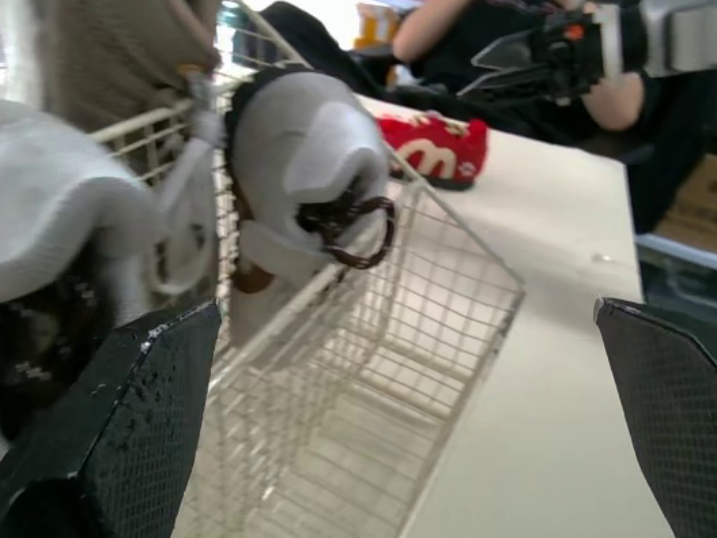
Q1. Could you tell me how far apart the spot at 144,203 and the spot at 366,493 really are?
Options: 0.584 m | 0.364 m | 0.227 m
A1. 0.227 m

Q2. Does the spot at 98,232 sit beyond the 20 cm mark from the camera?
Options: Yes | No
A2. No

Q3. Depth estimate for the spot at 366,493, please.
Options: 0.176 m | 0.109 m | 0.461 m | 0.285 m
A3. 0.285 m

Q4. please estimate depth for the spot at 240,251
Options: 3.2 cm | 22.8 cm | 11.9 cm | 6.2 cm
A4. 22.8 cm

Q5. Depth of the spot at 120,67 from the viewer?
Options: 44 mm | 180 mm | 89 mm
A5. 180 mm

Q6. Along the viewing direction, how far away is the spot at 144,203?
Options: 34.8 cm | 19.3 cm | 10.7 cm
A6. 10.7 cm

